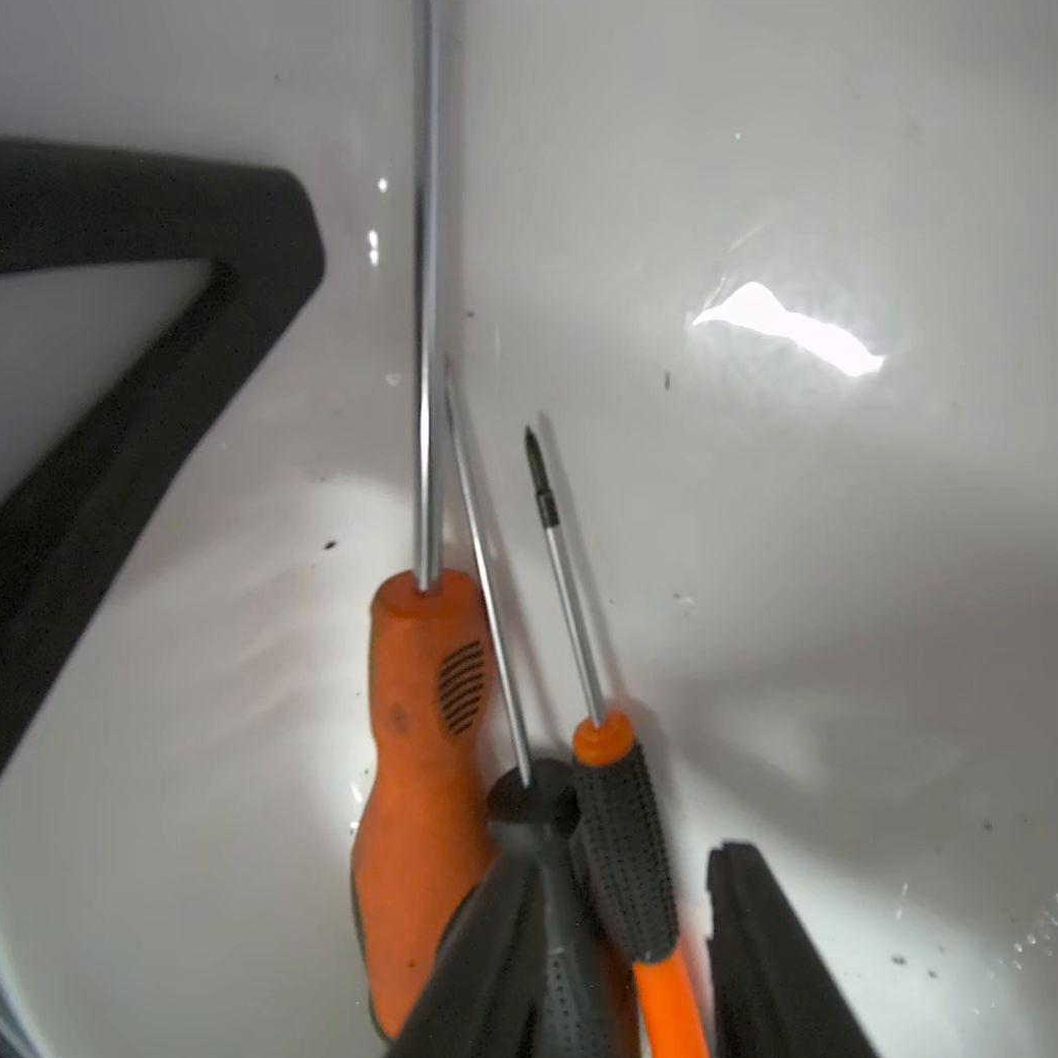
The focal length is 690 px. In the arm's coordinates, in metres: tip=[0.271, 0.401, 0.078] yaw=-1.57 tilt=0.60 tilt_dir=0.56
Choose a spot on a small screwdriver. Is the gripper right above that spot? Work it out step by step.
Small screwdriver: at (643, 901)
Going straight down, the gripper lands at: (685, 802)
Offset right in the image ≈ -0.007 m
Offset up in the image ≈ -0.016 m
Image right, in the arm's axes = (cos(yaw), sin(yaw)) = (cos(-1.57), sin(-1.57)) = (0.001, -1.000)
Image up, in the arm's axes = (-sin(yaw), cos(yaw)) = (1.000, 0.001)
Move = offset right × image right + offset up × image up = -0.007 × (0.001, -1.000) + (-0.016) × (1.000, 0.001) = (-0.016, 0.007) m
Goal = tip + move = (0.271, 0.401) + (-0.016, 0.007) = (0.255, 0.408) m
Length of the move = √((-0.016)² + 0.007²) = 0.017 m
Lined up (within 0.02 m)? 0.017 < 0.02, so yes
